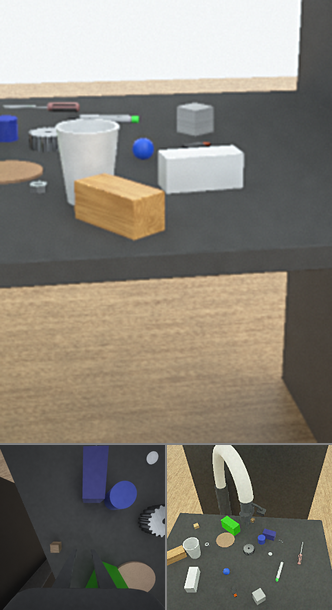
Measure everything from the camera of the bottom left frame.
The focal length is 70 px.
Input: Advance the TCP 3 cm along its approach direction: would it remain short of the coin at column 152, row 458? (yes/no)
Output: No
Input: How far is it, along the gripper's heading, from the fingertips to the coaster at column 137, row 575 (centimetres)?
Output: 1.2 cm
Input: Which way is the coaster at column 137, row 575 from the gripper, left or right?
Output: Right
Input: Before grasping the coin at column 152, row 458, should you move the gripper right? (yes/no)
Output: Yes
